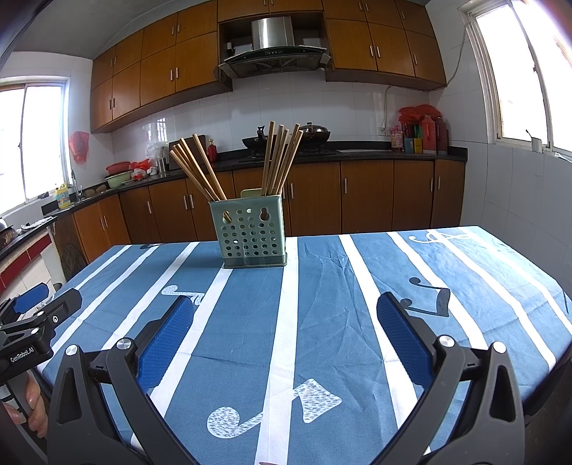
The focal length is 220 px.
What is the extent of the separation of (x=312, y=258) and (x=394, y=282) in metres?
0.178

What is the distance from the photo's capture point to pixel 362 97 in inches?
68.82

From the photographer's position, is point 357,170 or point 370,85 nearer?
point 357,170

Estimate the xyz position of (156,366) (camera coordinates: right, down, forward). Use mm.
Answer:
(-53, 55, 67)

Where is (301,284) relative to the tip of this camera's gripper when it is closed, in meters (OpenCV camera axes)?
(0.025, 0.054, 0.245)

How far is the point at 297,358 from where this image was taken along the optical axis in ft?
0.755

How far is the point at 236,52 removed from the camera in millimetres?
1595

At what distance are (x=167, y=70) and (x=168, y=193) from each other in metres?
1.150

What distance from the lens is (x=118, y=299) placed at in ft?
1.100

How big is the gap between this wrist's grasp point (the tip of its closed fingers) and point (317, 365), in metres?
0.150

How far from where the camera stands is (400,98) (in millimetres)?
1709

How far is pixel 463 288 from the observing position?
0.939 feet

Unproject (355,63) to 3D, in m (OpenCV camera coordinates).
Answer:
(0.558, -1.356, 1.327)

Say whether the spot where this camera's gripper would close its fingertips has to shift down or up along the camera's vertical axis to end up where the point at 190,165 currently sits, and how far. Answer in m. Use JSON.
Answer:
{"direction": "up", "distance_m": 0.152}

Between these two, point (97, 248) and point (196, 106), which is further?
point (196, 106)

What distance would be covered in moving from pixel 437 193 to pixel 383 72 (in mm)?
1110

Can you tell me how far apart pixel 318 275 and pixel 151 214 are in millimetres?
1757

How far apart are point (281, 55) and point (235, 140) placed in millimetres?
936

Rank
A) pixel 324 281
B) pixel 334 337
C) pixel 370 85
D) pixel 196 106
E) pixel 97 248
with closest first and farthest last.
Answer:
1. pixel 334 337
2. pixel 324 281
3. pixel 97 248
4. pixel 370 85
5. pixel 196 106

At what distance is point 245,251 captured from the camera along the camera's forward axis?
16.82 inches

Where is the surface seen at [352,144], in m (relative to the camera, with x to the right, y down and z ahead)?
(0.634, -0.834, 1.927)

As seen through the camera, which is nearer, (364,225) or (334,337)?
(334,337)

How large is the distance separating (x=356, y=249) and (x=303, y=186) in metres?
1.123

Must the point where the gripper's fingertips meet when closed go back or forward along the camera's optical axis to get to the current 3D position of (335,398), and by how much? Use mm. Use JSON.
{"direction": "forward", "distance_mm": 45}

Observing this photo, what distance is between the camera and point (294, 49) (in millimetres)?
1244

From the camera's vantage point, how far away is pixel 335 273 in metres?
0.394

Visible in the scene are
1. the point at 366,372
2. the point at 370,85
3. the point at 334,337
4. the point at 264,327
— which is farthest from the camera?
the point at 370,85
